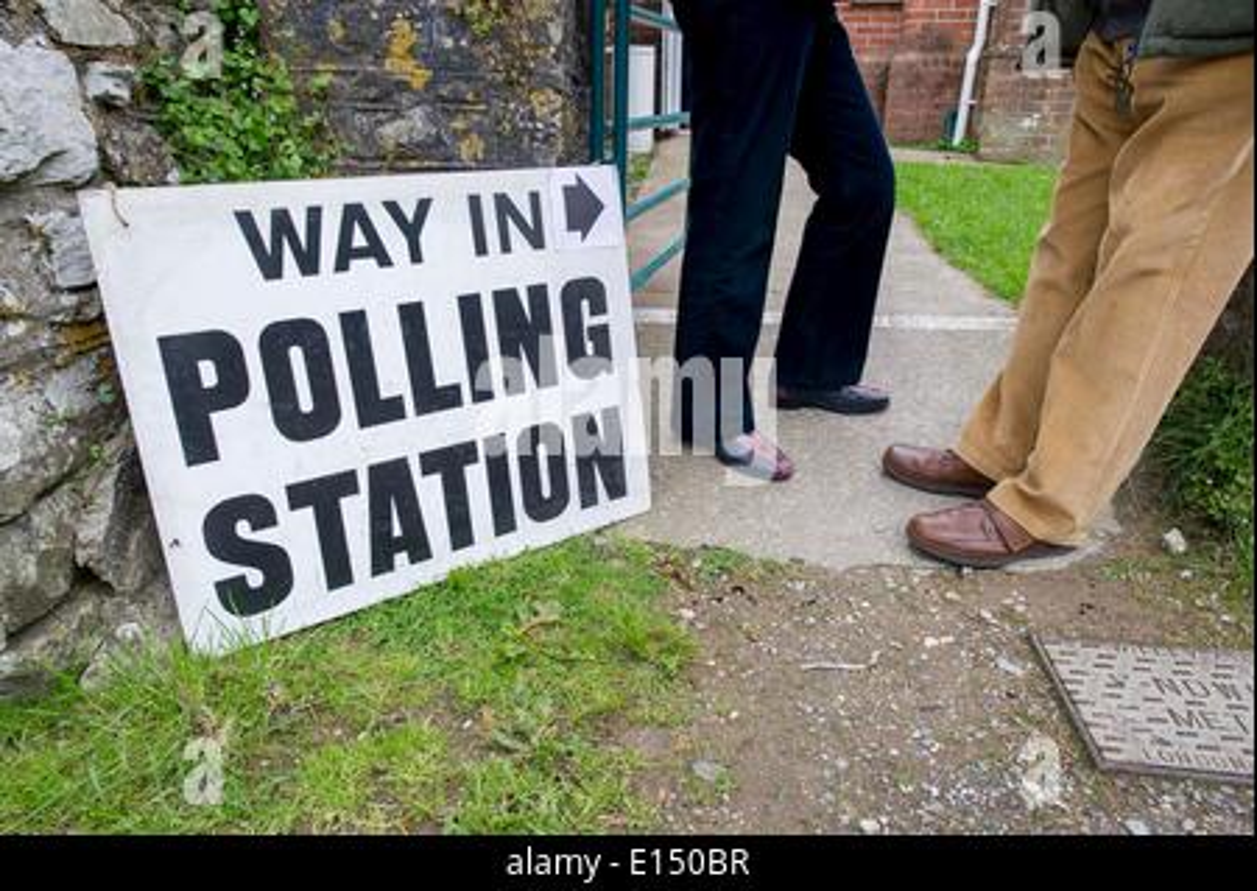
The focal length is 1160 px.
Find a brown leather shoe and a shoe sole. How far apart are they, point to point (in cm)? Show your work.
Brown leather shoe: pixel (976, 537), depth ≈ 183.2 cm
Shoe sole: pixel (984, 562), depth ≈ 182.8 cm
Difference across the image ≈ 4.1 cm
Depth difference = 183.2 - 182.8 = 0.4 cm
Total distance = √(difference across the image² + depth difference²) = √(4.1² + 0.4²) = 4.1 cm
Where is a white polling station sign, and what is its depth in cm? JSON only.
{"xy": [367, 381], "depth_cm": 173.3}
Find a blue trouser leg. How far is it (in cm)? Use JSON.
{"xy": [836, 222], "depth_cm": 216.3}
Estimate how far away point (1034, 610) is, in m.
1.752
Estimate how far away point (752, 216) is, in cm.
193.1
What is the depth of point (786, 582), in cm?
180.7
